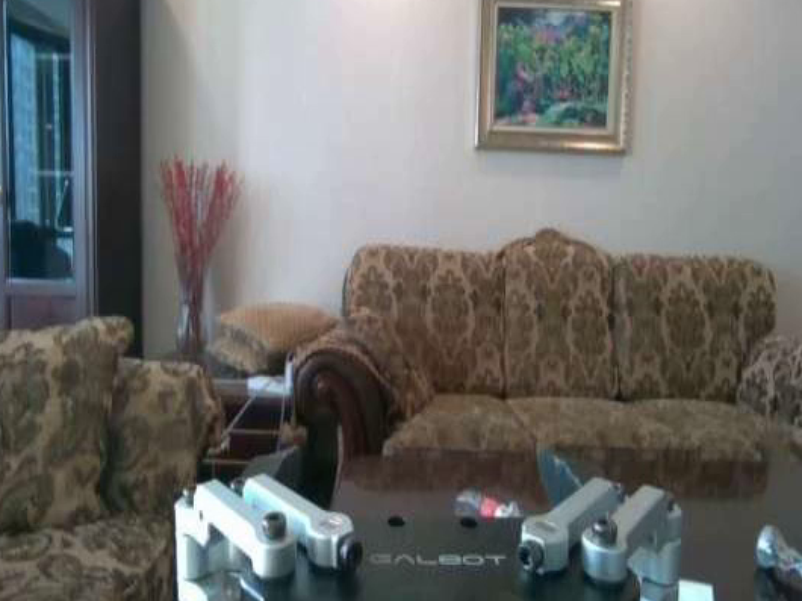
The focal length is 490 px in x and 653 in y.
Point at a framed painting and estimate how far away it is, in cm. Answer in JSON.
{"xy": [553, 65], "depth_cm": 264.4}
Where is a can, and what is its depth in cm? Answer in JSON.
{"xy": [798, 566], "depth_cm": 80.4}
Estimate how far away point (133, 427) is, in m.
1.23
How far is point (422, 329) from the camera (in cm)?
235.9
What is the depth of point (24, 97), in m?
2.31
